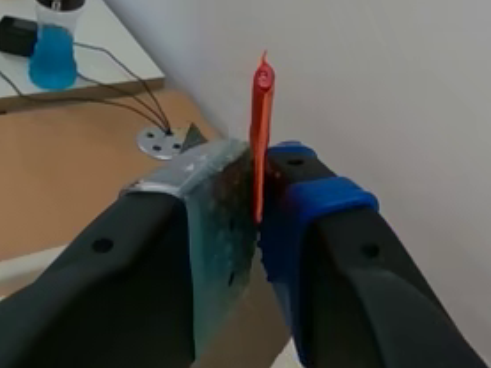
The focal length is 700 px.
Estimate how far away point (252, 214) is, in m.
0.127
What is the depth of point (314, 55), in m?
0.877
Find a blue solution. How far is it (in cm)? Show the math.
Pixel: (52, 66)
Edges: (53, 25), (53, 89)
Apparent size = 89 - 25 = 64 px
Actual size ≈ 9.4 cm
Distance from the camera = focal length · actual size / apparent size = 700 · 9.4 / 64 = 102.8 cm
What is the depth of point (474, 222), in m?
0.738
